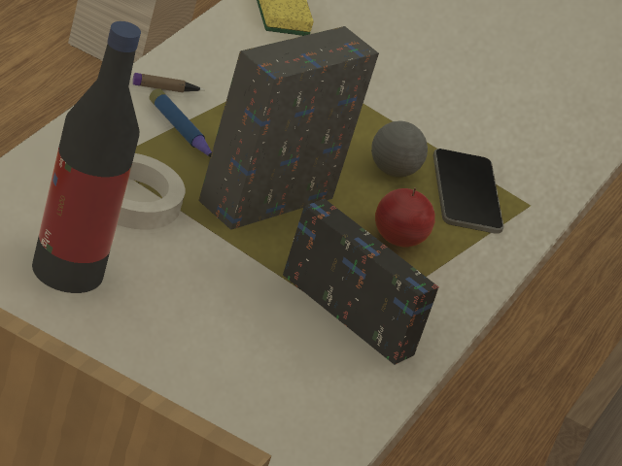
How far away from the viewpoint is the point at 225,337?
228.1 cm

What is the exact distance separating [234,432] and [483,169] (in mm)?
638

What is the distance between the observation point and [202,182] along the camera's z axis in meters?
2.501

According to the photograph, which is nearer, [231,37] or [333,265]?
[333,265]

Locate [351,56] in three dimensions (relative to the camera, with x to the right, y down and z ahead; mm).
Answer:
(44, -194, 2405)

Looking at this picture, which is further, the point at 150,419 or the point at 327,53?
the point at 327,53

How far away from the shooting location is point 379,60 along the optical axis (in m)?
2.831

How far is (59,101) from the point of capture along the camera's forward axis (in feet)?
12.243

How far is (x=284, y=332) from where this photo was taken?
91.07 inches

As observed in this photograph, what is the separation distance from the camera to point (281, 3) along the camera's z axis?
2837 mm

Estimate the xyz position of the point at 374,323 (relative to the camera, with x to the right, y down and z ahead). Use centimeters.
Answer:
(6.7, 9.6, 231.7)

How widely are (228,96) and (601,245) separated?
154.2 cm

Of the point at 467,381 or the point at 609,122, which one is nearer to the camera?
the point at 609,122

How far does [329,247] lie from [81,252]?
27.0cm

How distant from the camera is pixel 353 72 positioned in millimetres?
2416

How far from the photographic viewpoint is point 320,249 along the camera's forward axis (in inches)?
92.21

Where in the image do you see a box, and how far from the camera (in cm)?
(287, 125), 239.1 cm

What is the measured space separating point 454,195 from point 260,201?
274 millimetres
